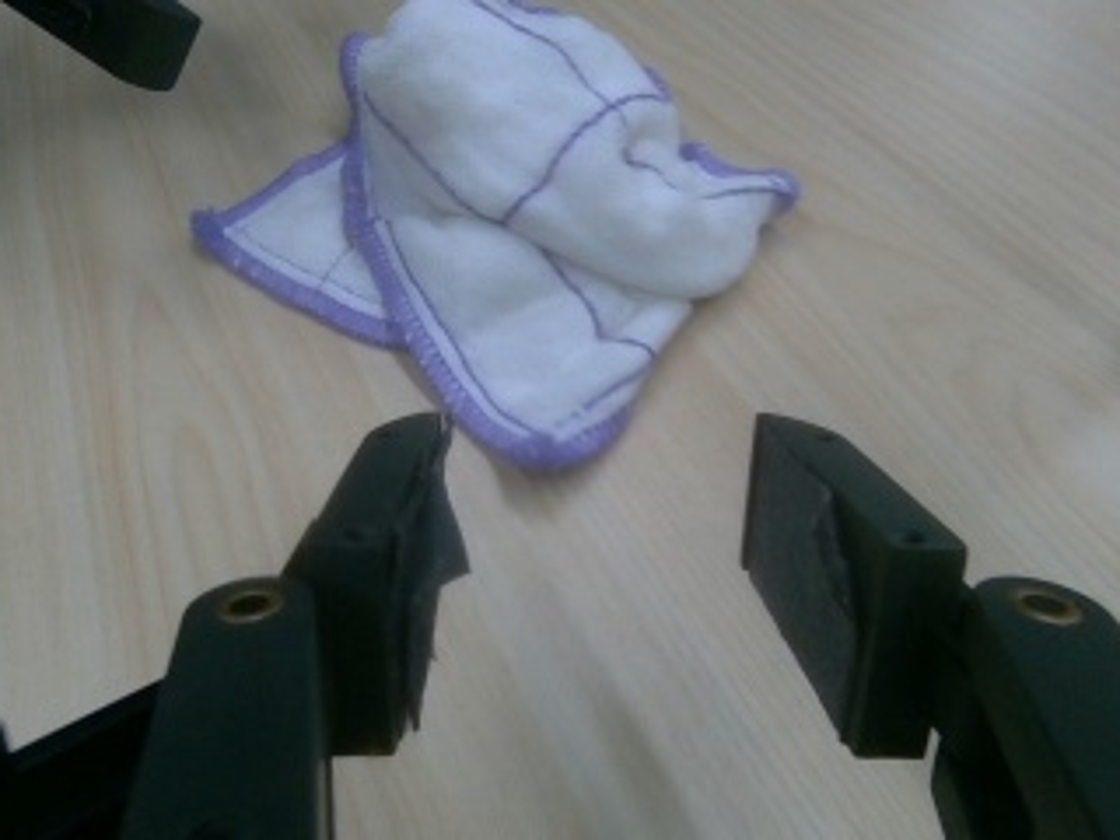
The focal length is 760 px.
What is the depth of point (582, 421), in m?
0.172
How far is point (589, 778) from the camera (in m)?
0.137
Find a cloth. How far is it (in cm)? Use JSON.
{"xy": [519, 229], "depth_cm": 18.5}
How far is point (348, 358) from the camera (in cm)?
19.0
